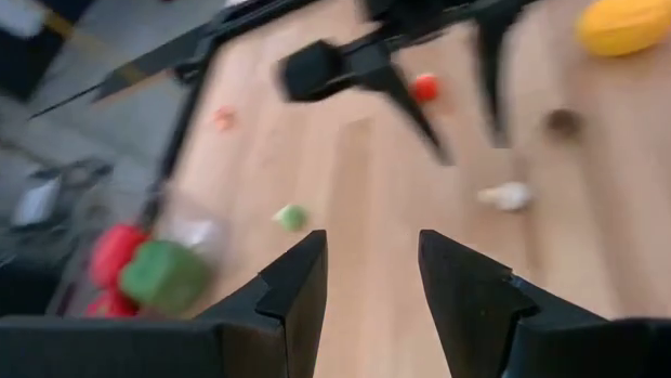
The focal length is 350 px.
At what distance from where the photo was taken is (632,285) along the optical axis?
22.9cm

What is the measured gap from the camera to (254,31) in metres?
0.661

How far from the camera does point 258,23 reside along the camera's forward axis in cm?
66.7

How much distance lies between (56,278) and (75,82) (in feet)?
9.484

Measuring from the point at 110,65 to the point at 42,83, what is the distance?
1035 mm

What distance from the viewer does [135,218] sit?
0.508m

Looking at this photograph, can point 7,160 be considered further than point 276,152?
Yes

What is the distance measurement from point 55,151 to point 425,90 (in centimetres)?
406.5

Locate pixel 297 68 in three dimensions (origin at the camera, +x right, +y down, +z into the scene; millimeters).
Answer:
(-23, -72, 211)

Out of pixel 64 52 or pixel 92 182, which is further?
pixel 64 52

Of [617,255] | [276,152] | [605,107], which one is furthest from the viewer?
[276,152]

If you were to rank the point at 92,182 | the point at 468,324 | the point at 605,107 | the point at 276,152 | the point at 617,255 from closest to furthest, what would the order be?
1. the point at 468,324
2. the point at 617,255
3. the point at 605,107
4. the point at 276,152
5. the point at 92,182

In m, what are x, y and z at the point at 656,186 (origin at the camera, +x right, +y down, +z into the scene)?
(0.232, -0.002, 0.247)

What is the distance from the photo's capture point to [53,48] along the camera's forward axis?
163.59 inches

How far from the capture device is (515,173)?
30.1cm

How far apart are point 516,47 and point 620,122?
13.2cm

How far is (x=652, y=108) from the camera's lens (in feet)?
0.888

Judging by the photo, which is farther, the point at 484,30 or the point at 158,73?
the point at 158,73

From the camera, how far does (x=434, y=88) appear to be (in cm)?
37.3

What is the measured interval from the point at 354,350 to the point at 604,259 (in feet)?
0.670

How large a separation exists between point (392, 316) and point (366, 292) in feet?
0.108

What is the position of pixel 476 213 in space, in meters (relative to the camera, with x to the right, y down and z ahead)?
(0.123, 0.022, 0.302)

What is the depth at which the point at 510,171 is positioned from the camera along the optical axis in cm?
30.5
